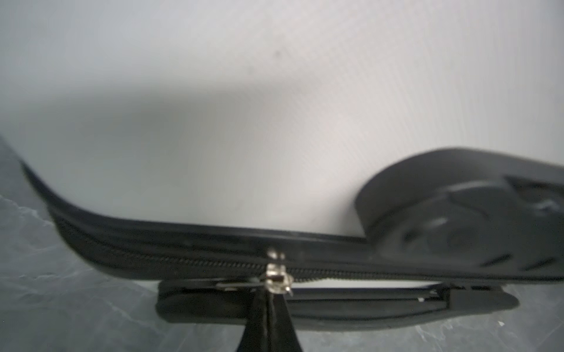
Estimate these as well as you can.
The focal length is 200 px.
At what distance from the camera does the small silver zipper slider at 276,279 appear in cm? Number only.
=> 7.8
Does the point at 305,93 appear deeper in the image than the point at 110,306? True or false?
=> false
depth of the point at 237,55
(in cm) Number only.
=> 4.0
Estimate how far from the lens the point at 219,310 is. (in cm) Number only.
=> 9.6
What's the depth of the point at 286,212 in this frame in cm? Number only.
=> 6.5
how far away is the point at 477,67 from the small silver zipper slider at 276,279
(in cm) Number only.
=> 8.2
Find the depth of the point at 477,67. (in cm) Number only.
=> 4.3
